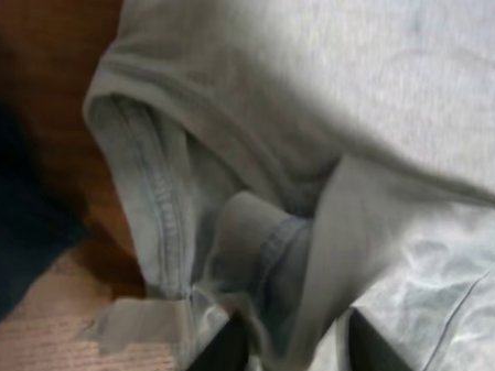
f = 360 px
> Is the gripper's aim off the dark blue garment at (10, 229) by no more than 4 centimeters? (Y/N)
N
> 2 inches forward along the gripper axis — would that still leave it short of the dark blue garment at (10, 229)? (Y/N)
N
